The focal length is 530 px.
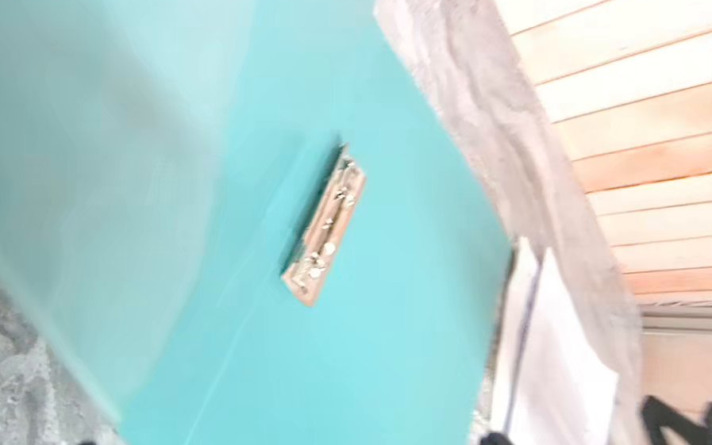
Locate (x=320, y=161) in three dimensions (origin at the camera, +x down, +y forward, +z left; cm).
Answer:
(-3.6, 32.8, 2.4)

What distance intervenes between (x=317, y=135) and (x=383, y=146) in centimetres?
7.2

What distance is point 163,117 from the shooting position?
239mm

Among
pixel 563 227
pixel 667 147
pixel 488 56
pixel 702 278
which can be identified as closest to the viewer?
pixel 488 56

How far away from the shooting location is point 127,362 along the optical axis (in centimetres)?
21.9

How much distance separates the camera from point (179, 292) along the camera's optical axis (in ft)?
0.789

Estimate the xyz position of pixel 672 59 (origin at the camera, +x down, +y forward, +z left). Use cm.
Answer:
(-17.8, 64.0, -35.4)

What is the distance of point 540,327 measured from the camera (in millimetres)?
582

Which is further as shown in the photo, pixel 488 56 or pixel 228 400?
pixel 488 56

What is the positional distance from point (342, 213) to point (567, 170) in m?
0.483

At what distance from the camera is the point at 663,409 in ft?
1.135

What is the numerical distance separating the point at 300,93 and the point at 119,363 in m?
0.175

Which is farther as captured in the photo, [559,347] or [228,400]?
[559,347]

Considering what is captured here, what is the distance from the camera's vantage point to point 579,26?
637mm

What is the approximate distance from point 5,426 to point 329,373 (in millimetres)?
174

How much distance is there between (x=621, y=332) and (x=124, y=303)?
2.568 feet

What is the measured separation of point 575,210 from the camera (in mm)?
737

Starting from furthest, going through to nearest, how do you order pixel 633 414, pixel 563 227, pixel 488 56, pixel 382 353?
pixel 633 414 > pixel 563 227 > pixel 488 56 > pixel 382 353

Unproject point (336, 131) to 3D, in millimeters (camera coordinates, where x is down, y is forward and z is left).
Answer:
(-56, 343, 15)

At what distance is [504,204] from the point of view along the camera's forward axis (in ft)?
1.810

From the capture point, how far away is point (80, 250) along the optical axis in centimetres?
20.4

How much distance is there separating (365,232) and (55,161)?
0.205 meters
